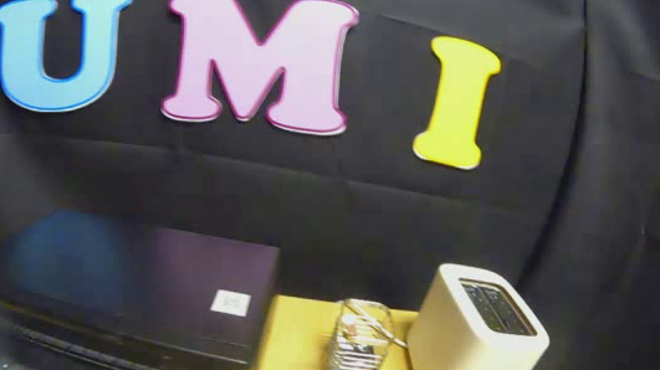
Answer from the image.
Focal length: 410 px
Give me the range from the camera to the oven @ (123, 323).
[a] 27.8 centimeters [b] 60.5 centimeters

a

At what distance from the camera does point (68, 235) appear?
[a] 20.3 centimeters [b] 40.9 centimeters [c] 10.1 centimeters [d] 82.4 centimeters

b

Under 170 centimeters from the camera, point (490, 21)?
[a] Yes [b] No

a

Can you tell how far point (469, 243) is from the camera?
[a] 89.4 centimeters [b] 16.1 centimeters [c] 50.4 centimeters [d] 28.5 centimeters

a

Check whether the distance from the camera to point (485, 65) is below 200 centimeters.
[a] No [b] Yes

b

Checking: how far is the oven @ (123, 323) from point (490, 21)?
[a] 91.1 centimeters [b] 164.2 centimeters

a

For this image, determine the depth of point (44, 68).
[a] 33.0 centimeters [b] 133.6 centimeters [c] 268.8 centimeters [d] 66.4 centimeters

d

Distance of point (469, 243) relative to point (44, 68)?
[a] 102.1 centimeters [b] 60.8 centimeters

a

